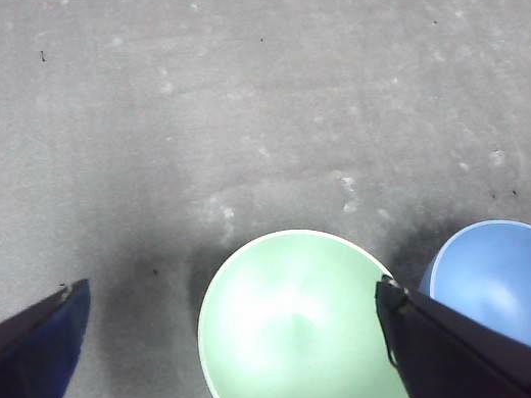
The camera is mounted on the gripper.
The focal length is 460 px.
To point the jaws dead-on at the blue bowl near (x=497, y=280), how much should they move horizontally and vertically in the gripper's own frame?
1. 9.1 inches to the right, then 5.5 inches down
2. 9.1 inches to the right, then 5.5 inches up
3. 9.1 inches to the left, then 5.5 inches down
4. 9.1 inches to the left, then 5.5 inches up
1. 9.1 inches to the right, then 5.5 inches down
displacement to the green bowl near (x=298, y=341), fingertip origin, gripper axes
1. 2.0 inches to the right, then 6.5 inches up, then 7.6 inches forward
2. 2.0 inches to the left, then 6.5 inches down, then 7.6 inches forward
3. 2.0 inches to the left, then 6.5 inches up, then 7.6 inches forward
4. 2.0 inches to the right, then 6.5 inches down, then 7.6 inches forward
4. 2.0 inches to the right, then 6.5 inches down, then 7.6 inches forward
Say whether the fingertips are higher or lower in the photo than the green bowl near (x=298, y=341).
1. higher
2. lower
1. higher
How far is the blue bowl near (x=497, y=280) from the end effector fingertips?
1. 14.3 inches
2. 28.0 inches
1. 14.3 inches
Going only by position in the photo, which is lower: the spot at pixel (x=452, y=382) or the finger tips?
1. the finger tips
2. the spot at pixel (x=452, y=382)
2. the spot at pixel (x=452, y=382)
